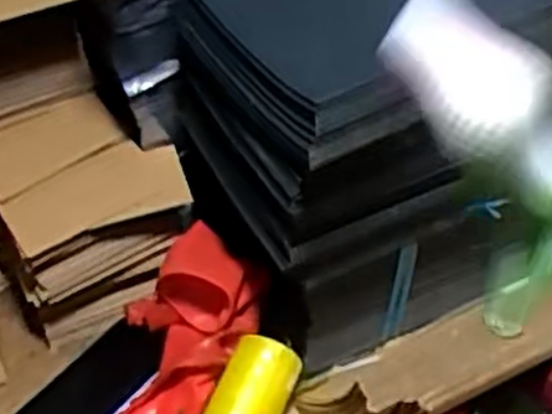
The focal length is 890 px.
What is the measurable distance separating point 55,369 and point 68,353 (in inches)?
0.77

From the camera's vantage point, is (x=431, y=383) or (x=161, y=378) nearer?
(x=431, y=383)

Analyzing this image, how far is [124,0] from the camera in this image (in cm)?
73.1

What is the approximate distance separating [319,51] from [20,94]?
0.32 metres

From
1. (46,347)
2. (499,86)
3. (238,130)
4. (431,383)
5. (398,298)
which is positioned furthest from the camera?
(46,347)

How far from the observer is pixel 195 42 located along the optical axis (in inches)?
29.07

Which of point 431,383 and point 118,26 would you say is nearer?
point 431,383

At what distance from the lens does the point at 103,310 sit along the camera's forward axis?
2.777ft

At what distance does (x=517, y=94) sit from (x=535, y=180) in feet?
0.11

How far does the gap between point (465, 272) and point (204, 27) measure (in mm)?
315

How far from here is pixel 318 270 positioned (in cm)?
69.7

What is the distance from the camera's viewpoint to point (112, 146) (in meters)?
0.85

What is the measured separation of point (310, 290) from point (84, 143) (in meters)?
0.30

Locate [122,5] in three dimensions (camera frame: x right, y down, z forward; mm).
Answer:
(-127, -167, 733)

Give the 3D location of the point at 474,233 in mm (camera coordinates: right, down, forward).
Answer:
(169, 23, 752)

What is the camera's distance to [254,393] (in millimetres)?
739

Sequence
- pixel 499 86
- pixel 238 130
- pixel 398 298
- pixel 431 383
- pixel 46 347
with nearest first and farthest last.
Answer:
pixel 499 86
pixel 431 383
pixel 238 130
pixel 398 298
pixel 46 347

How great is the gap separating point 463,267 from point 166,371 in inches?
11.09

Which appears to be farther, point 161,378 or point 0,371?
point 0,371

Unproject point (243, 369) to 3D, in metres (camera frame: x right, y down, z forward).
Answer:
(-0.027, 0.138, 0.748)

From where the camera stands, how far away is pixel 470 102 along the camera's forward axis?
30.6 cm

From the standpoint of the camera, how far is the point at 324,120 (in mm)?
576

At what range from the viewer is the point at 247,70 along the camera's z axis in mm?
650
